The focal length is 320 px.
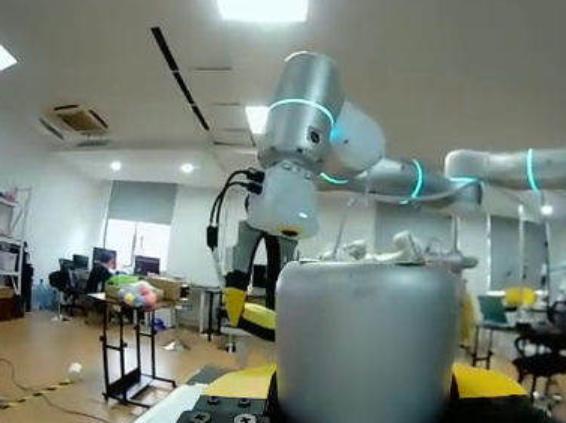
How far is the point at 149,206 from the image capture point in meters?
5.080

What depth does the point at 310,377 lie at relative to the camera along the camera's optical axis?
2.76 inches

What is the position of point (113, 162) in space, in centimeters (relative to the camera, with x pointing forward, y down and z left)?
(459.9, -79.7, 280.5)

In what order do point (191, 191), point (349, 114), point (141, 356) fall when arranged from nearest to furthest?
point (349, 114) < point (141, 356) < point (191, 191)

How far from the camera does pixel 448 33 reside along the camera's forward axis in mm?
1720

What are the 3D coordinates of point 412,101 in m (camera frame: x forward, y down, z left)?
(2.635, -1.045, -1.136)

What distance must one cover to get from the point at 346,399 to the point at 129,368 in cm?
295.6

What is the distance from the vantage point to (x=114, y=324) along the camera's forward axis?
3.889 metres

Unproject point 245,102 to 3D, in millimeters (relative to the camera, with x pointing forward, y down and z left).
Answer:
(3104, -1093, 423)

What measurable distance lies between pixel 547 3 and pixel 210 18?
2215mm

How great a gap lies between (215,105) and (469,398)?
3426mm

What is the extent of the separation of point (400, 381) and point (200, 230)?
200.16 inches

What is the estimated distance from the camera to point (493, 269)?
4326mm

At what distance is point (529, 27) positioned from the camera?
1.357m

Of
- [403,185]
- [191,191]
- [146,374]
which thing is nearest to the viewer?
[403,185]

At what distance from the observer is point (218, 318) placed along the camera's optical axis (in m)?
4.573

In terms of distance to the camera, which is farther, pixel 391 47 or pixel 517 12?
pixel 391 47

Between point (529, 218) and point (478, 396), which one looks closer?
point (478, 396)

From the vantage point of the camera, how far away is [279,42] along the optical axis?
2.174m

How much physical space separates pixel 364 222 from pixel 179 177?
310.5cm

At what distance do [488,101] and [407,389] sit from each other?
303.7cm

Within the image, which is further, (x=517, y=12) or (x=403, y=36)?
(x=403, y=36)

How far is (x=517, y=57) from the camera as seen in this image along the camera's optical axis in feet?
5.474
